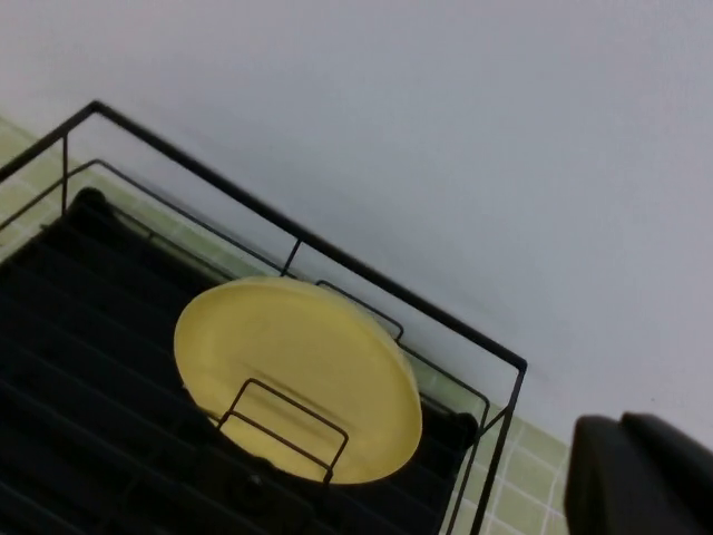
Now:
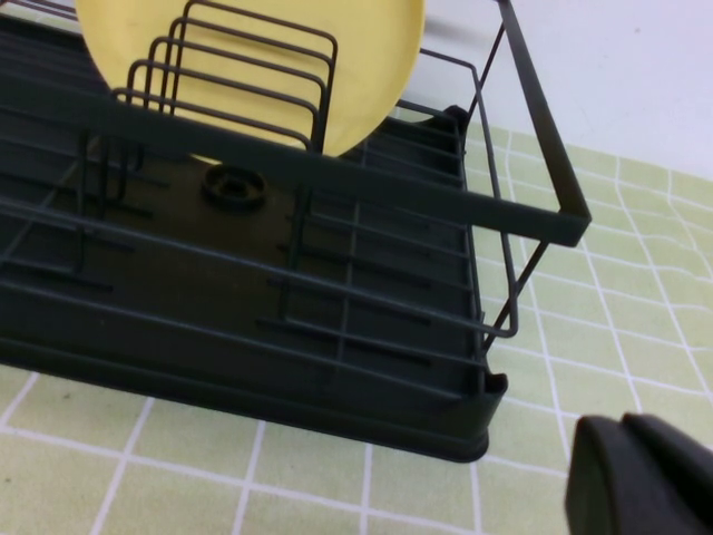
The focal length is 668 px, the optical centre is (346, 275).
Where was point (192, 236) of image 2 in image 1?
out of view
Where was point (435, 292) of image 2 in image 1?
out of view
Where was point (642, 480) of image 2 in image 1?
on the gripper
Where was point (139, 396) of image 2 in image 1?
out of view
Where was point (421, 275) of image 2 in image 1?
out of view
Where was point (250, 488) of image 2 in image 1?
out of view
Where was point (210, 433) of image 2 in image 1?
out of view
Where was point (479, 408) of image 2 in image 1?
out of view
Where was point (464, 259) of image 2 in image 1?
out of view
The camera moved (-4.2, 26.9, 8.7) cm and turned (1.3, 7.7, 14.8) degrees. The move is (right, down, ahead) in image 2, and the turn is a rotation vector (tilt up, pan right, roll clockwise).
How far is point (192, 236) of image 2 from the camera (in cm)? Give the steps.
Match in image 1: out of view, so can't triangulate
Depth by eye ≈ 39.3 cm
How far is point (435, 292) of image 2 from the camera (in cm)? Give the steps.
Match in image 1: out of view, so can't triangulate
Depth by eye ≈ 40.5 cm
